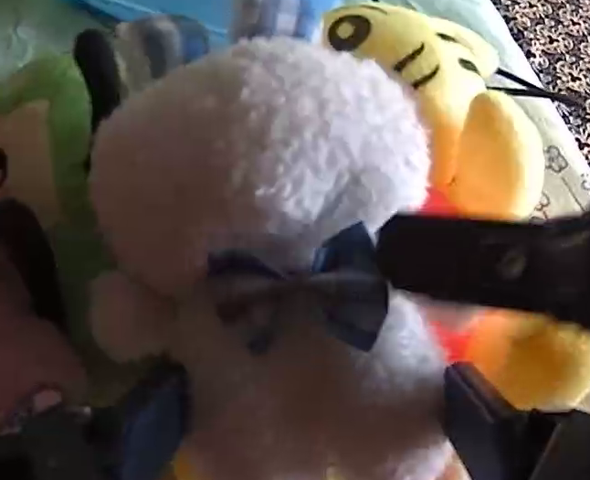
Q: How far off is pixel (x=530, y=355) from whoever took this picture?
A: Roughly 164 mm.
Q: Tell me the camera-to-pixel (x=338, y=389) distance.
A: About 123 mm.
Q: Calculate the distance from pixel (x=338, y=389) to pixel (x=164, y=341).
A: About 37 mm, straight-line.
